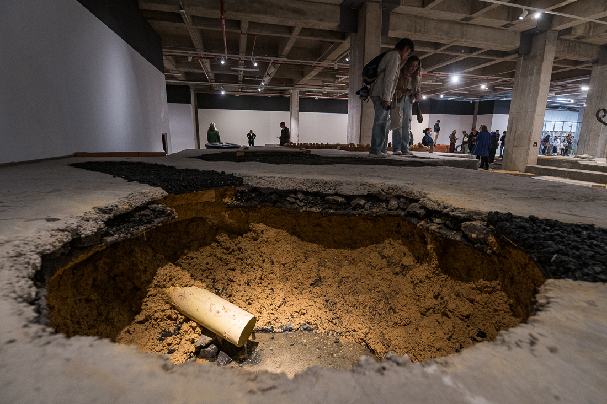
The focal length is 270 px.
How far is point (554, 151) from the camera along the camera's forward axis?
798 inches

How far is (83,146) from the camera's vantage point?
475cm

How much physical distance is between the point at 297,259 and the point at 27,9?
4.61 metres

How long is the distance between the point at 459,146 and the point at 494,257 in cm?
1912

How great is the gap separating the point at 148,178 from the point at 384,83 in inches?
159

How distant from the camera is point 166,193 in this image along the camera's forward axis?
7.81ft

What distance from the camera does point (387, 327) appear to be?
2.34 meters

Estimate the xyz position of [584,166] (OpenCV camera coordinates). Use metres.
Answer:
(8.09, -1.03, 7.66)

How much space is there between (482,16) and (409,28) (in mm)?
2101

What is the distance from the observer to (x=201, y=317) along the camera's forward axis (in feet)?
7.56

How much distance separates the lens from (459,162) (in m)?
5.40

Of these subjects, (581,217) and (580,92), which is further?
(580,92)

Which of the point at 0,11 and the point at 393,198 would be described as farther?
the point at 0,11

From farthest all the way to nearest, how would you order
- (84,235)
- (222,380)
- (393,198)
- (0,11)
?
(0,11), (393,198), (84,235), (222,380)

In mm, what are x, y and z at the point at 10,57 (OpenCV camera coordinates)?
(-3413, -1697, 3256)

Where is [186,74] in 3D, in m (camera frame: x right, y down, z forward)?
(-6.32, -6.93, 14.86)

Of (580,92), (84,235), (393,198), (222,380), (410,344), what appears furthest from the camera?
(580,92)

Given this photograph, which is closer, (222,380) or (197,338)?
(222,380)

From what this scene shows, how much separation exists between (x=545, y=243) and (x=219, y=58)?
39.3ft

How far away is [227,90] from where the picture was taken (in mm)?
17538

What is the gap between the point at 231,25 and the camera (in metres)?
8.04

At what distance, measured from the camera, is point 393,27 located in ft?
24.6

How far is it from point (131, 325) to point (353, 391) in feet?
7.05
